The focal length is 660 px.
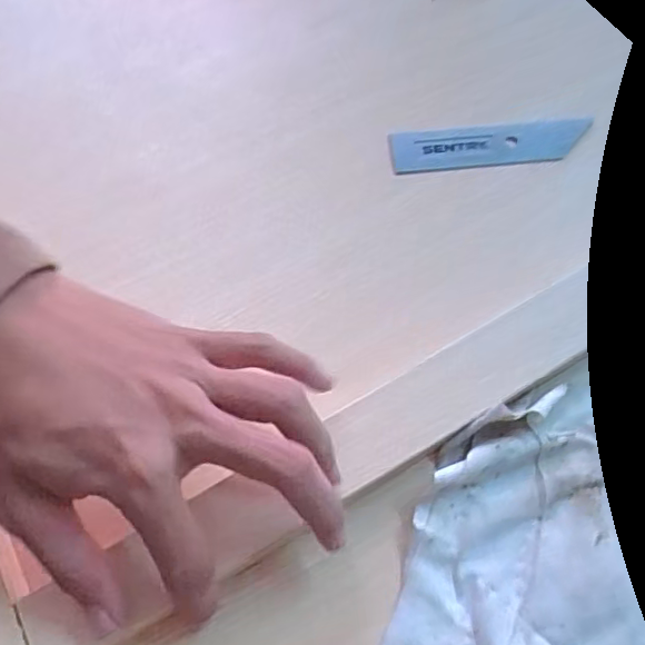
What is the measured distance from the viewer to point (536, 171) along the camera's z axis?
1.345 feet

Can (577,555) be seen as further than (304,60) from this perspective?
No

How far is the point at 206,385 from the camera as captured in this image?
27.1 centimetres

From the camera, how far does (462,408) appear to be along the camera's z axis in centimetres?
31.9

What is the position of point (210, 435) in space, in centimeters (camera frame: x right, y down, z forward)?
(-4.4, 4.4, 25.6)

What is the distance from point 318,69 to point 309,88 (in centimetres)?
1.6

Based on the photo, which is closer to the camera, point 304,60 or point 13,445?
point 13,445

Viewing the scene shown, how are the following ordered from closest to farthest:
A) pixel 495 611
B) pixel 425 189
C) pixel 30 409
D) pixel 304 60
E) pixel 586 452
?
pixel 30 409 < pixel 495 611 < pixel 586 452 < pixel 425 189 < pixel 304 60

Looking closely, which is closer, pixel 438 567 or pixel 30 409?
pixel 30 409

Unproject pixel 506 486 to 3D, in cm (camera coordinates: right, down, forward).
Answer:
(8.8, 7.8, 31.5)

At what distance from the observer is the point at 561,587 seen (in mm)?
293

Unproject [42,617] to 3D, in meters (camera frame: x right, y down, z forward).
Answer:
(-0.120, 0.126, 0.282)

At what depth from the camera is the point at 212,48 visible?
45.5 cm

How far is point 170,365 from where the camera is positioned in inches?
10.64

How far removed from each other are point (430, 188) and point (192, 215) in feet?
0.49

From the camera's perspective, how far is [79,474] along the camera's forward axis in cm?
24.5

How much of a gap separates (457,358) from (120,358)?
16.4 cm

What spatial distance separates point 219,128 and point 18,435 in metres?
0.26

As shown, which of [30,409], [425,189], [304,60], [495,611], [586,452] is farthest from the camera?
[304,60]

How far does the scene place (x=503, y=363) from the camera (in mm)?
329

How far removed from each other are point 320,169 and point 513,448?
0.21 m

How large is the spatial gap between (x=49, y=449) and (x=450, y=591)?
0.18 meters

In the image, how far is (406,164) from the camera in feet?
1.35
